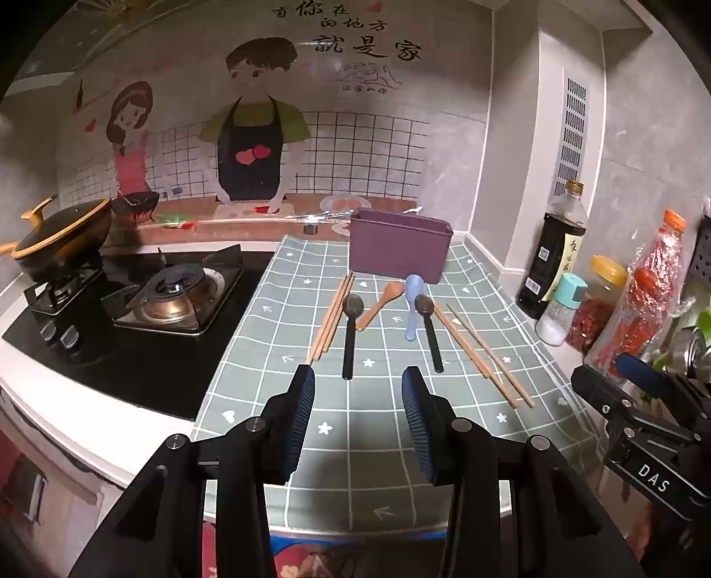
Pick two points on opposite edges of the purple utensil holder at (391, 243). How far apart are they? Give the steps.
Actual size ≈ 18.0 cm
Edge pixels: (350, 237), (446, 253)
Apparent size = √((446 − 350)² + (253 − 237)²) = 97 px
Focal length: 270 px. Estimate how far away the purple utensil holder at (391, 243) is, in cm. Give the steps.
Depth = focal length × actual size / apparent size = 270 × 18.0 / 97 = 50.1 cm
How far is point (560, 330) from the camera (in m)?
0.360
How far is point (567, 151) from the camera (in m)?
0.344
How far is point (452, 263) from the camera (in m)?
0.589
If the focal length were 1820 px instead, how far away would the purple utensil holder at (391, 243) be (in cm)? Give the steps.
Depth = focal length × actual size / apparent size = 1820 × 18.0 / 97 = 337.7 cm
